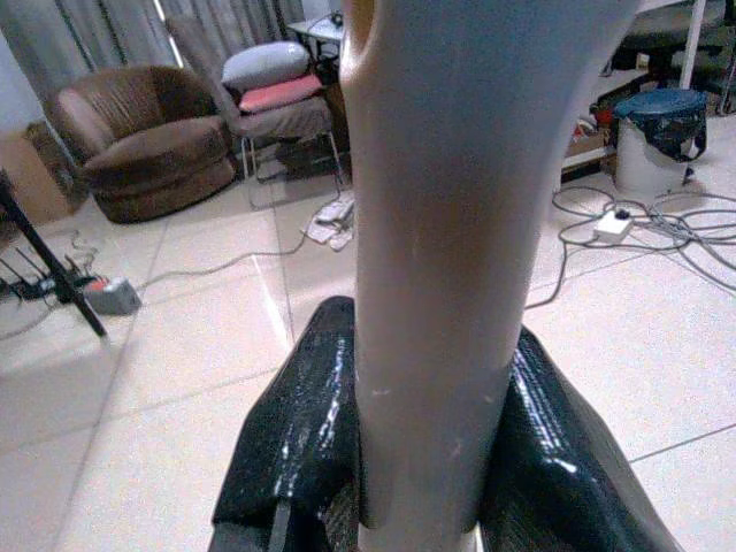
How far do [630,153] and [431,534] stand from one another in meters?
1.56

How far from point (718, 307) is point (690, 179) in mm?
603

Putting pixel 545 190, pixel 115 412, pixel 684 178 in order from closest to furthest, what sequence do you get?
pixel 545 190, pixel 115 412, pixel 684 178

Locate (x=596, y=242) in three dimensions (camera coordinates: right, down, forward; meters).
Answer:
(0.612, -0.105, 1.272)

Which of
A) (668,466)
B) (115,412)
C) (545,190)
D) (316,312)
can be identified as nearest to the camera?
(545,190)

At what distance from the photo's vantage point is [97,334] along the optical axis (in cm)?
133.7

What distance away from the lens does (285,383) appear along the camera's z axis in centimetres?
6.2

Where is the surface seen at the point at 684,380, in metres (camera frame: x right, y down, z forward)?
(0.598, 0.190, 0.889)

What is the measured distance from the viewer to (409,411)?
0.06 m

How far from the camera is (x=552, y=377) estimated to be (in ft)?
0.21

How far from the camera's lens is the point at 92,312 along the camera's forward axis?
1.44 metres

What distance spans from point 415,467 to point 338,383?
0.01 metres

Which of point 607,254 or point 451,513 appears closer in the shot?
point 451,513

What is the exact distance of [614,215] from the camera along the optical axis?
1.31 meters

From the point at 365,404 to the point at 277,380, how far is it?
0.01 metres

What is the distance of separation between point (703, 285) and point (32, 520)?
4.918 ft

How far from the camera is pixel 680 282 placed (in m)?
1.09

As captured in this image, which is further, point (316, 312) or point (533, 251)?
point (316, 312)

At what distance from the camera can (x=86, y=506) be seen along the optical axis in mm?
906

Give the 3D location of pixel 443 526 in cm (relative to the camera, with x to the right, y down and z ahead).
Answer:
(1.0, 3.6, 6.8)

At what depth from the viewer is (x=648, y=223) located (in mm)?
1293

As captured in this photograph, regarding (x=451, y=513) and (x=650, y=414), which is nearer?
(x=451, y=513)

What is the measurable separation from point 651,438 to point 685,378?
15.9 cm
